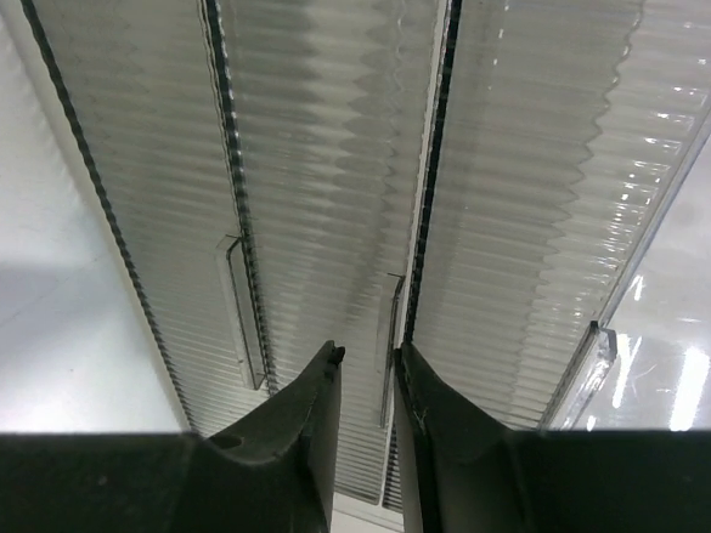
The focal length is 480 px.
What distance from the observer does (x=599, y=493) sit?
0.033 meters

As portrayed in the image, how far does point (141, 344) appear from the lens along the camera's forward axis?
0.215 metres

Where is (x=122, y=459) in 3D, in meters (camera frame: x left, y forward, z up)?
(0.017, 0.036, -0.014)

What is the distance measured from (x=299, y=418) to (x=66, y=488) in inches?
2.41

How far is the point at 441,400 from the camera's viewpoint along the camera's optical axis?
0.095m

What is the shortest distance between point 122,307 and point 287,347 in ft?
0.297

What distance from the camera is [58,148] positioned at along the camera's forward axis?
0.164m

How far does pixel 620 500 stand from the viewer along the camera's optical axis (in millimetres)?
31

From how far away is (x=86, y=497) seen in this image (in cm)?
3.2

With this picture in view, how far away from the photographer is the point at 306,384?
108 millimetres

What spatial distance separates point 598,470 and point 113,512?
35 millimetres

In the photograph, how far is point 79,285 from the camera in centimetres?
17.9

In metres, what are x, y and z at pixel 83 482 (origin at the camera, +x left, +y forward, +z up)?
(0.019, 0.033, -0.015)

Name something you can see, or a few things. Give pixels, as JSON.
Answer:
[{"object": "ribbed drawers", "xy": [319, 163]}]
